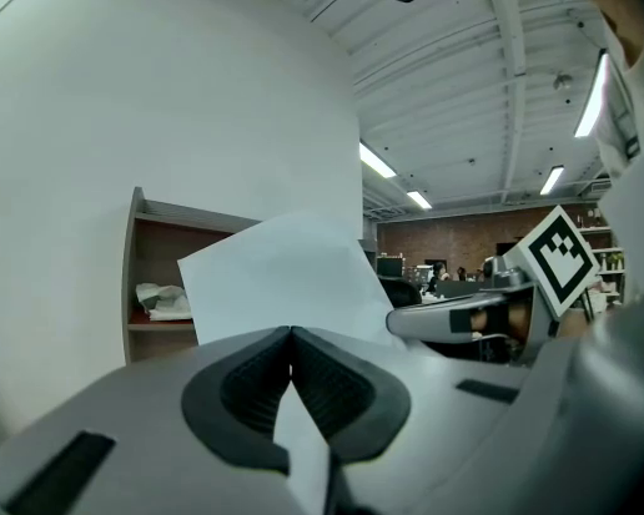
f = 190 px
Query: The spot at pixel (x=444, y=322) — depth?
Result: Approximately 14.4 centimetres
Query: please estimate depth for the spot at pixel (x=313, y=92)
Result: Approximately 75.7 centimetres
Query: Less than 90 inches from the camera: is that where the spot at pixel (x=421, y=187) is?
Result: No
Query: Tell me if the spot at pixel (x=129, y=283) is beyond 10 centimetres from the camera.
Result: Yes
